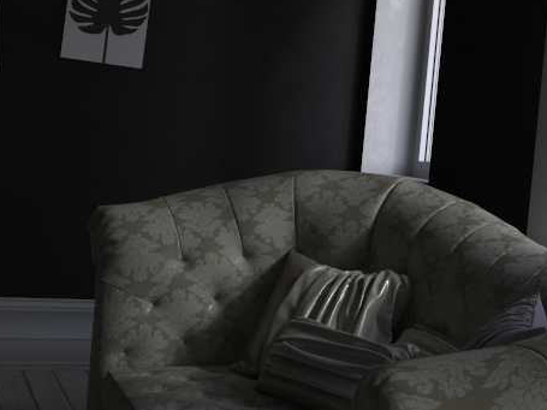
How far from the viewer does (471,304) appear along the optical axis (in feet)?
10.5

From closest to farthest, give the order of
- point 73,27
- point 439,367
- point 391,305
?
1. point 439,367
2. point 391,305
3. point 73,27

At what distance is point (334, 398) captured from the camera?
3.01m

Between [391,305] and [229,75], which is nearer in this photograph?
[391,305]

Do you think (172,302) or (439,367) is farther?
(172,302)

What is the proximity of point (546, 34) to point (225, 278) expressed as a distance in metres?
1.49

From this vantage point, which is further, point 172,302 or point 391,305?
point 172,302

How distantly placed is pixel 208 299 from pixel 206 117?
6.67 feet

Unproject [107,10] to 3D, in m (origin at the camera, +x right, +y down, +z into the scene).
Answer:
(-0.83, -0.98, 5.41)

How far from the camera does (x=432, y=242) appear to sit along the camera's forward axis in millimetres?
3512

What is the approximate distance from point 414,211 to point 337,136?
2246mm

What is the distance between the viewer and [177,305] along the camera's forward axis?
3.71 m

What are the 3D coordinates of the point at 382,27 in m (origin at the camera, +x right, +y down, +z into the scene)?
(0.60, -0.98, 5.80)

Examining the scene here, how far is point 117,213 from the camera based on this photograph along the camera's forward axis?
3.79 m

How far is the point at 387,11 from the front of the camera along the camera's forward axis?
229 inches

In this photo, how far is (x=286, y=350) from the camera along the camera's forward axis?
3.21m

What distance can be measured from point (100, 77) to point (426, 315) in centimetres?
266

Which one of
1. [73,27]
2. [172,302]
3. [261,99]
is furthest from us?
[261,99]

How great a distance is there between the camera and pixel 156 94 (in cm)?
554

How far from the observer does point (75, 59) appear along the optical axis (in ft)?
17.7

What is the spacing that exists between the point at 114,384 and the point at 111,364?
197mm

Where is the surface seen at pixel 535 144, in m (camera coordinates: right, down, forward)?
(0.98, -0.22, 3.92)

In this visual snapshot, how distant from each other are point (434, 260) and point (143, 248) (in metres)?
1.00
